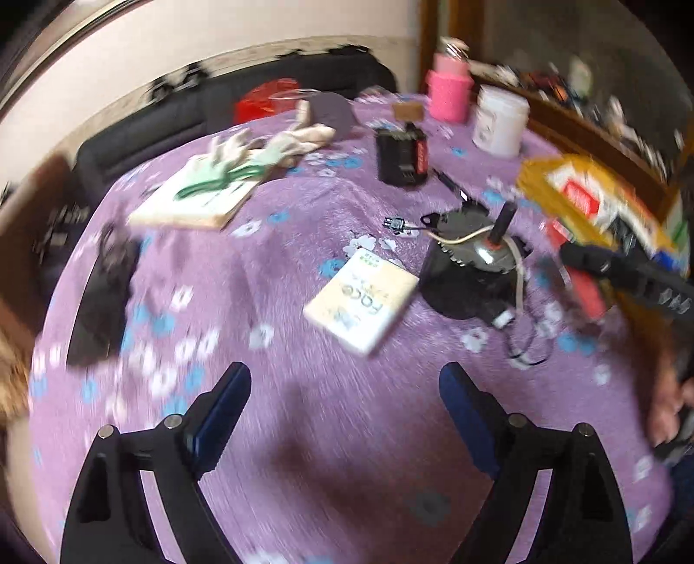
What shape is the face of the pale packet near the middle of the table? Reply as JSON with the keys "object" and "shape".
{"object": "pale packet", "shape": "rectangular"}
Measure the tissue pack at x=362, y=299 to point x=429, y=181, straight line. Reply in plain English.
Best guess: 0.191 m.
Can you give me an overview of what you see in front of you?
I see a table covered with a purple cloth patterned with white and blue flowers, with my two dark gripper fingers in the foreground. On it are a small pale packet, a black device with wires, gloves on a flat pale stack, a few containers and a yellow package. Behind the table there is a black padded seat against a light wall, and part of a person's hand shows at the right edge.
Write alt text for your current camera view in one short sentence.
A robot gripper faces a cluttered table with a purple floral tablecloth.
